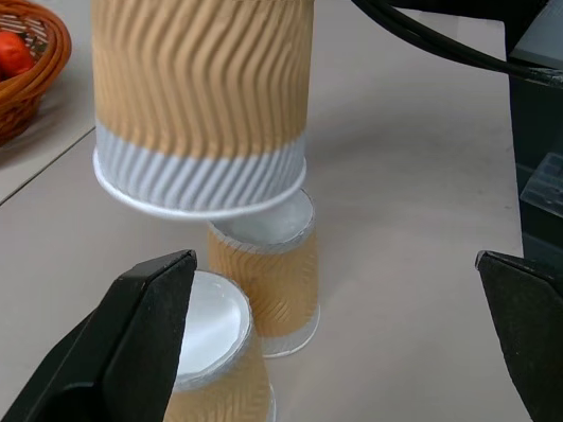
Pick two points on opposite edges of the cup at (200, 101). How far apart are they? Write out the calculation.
Actual size ≈ 6.7 cm
Opposite edges: (95, 101), (306, 101)
Size in the image = 306 − 95 = 211 px
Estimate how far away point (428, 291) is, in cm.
28.6
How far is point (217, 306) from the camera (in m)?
0.176
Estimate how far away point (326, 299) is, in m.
0.279
